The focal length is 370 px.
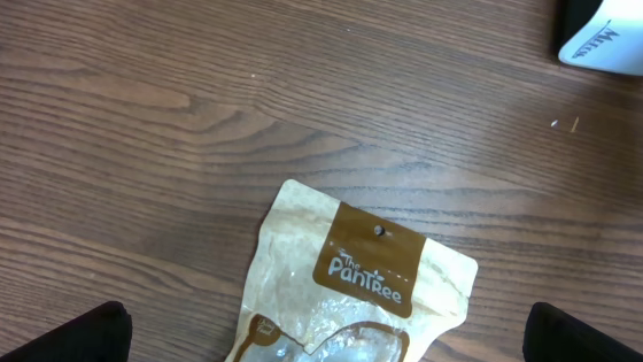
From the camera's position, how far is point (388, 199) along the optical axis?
0.283 m

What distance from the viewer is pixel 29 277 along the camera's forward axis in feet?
0.886

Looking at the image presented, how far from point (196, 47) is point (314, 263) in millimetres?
188

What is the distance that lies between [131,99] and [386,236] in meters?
0.219

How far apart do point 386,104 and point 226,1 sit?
149 mm

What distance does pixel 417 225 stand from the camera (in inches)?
11.08

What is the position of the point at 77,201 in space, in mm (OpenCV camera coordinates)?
(-182, 16, 277)

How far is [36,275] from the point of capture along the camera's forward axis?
10.64 inches

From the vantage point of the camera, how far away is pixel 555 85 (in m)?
0.295

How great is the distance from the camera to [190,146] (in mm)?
283

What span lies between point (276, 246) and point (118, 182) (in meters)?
0.128

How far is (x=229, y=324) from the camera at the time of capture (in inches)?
10.65

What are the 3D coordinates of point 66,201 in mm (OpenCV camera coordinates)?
(-191, 16, 276)

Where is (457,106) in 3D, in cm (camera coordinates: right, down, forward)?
(10.6, -5.8, 29.2)

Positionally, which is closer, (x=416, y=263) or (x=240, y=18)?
(x=416, y=263)

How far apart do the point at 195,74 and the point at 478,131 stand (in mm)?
223

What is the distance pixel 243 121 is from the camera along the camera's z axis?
28.6cm

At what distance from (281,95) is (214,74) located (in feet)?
0.180

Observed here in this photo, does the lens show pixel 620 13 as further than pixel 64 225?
No

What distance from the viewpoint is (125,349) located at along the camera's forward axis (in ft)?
0.301

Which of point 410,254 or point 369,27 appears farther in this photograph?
point 369,27
